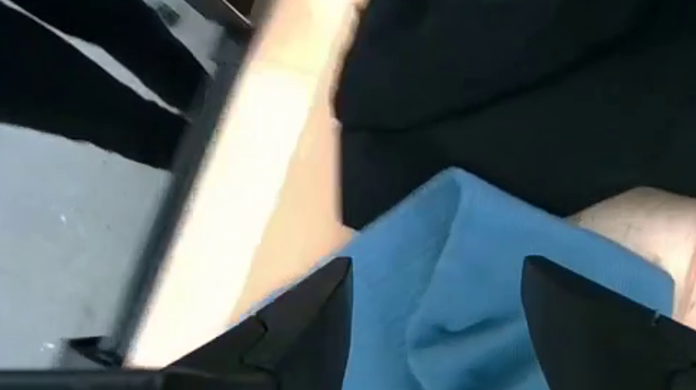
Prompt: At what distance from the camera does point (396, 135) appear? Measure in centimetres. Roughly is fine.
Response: Approximately 21 centimetres.

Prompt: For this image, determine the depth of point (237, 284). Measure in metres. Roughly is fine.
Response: 0.24 metres.

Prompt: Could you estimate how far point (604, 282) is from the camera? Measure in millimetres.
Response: Looks like 173 millimetres.

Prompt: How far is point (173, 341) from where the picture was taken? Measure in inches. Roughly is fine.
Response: 10 inches, roughly.

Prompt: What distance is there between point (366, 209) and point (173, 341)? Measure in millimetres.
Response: approx 126 millimetres

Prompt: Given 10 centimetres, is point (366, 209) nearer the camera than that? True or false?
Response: false

